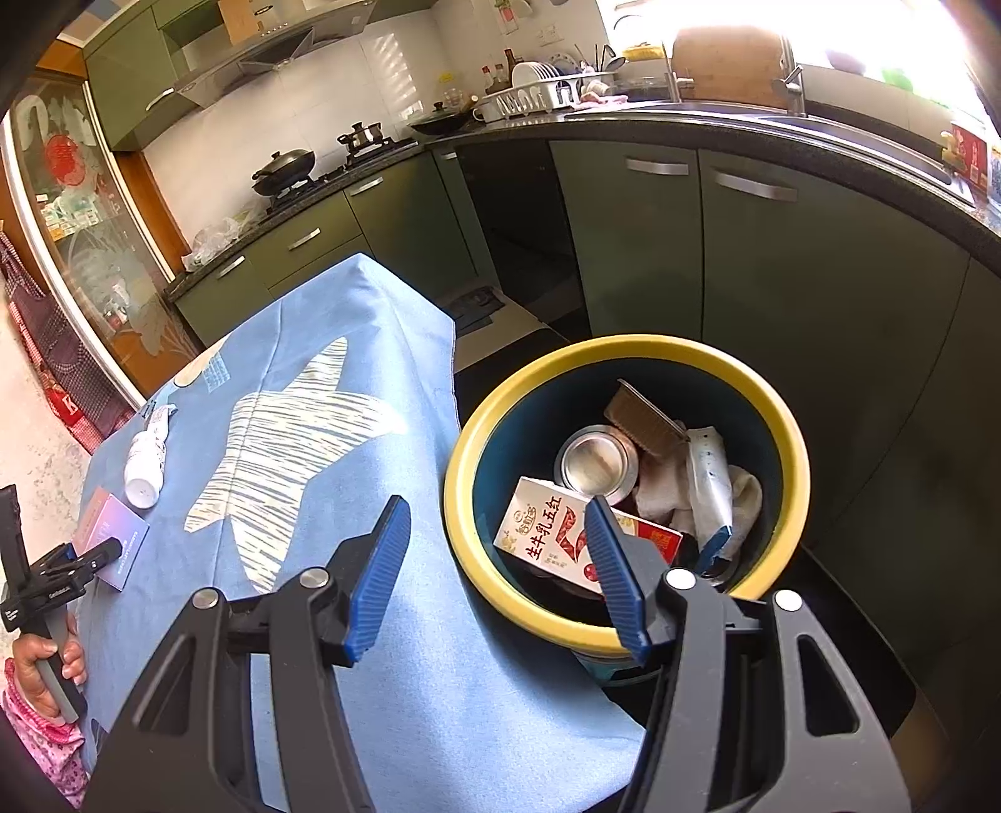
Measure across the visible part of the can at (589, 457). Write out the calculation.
Physical size ~ 6.0 cm
Endpoints: (561, 448), (638, 474)
Size in pixels = sqrt((638 - 561)**2 + (474 - 448)**2) = 81 px
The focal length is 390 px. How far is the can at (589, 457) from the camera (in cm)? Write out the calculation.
Depth = focal length * physical size / size in pixels = 390 * 6.0 / 81 = 28.9 cm
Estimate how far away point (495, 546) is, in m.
0.244
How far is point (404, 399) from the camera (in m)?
0.274
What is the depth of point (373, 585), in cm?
8.3
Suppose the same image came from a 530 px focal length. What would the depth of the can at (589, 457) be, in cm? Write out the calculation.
Depth = focal length * physical size / size in pixels = 530 * 6.0 / 81 = 39.3 cm
